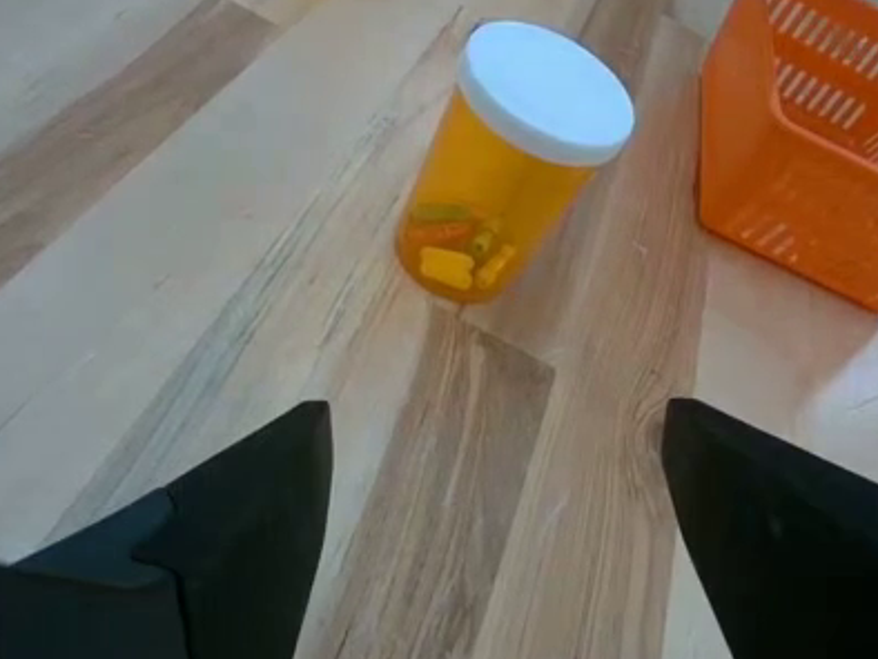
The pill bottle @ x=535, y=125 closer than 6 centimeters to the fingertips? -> no
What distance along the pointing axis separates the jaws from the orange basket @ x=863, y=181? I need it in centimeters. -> 14
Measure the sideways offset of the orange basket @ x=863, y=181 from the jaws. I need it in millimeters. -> 128 right
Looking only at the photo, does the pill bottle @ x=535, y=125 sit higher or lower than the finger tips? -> higher
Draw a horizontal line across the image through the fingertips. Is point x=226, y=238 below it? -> no
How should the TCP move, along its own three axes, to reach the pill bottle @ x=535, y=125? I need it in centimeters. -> 1 right / 4 up / 7 forward
